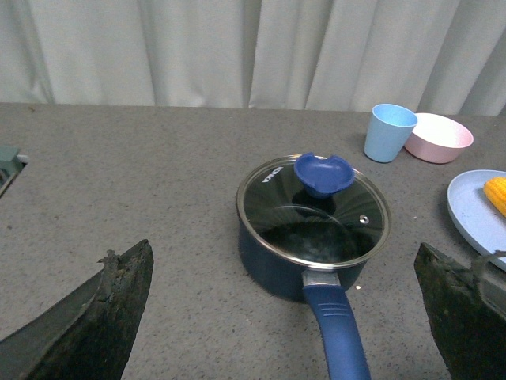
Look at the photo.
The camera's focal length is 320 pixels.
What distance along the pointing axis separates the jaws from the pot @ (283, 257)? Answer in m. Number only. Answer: 0.148
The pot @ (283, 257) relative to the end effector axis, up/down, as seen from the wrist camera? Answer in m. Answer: down: 0.132
